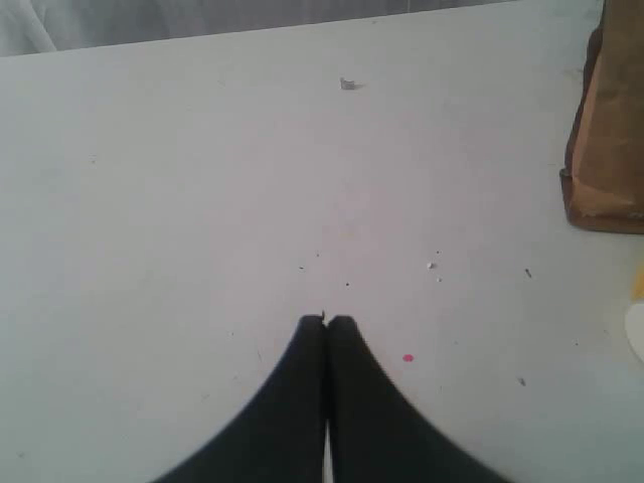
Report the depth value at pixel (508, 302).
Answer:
About 28.9 centimetres.
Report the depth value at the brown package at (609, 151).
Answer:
About 29.1 centimetres.
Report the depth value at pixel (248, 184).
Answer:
About 40.8 centimetres.
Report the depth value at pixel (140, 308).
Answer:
About 31.5 centimetres.
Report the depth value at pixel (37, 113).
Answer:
About 55.3 centimetres.
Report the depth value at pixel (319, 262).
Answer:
About 33.0 centimetres.
